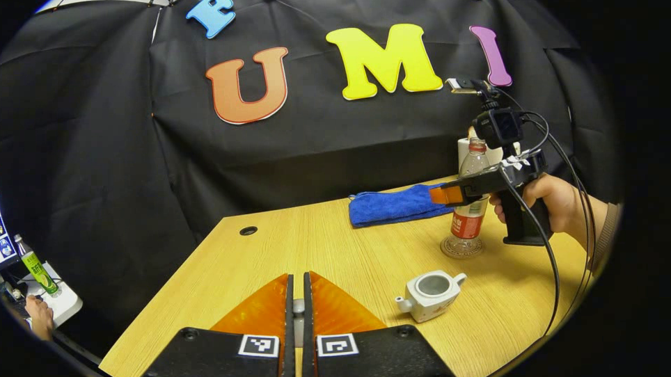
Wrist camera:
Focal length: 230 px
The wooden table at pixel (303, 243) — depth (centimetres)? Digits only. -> 47.4
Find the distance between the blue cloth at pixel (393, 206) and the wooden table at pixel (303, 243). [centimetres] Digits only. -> 24.4
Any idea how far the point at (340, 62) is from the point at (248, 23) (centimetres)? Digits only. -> 41.6
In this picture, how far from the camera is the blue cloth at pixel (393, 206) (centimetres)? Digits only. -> 54.2
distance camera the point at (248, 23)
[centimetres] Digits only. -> 54.9
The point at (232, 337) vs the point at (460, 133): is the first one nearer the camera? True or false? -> True.
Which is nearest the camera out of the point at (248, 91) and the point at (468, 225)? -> point at (468, 225)
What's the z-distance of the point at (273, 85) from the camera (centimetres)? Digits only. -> 61.4
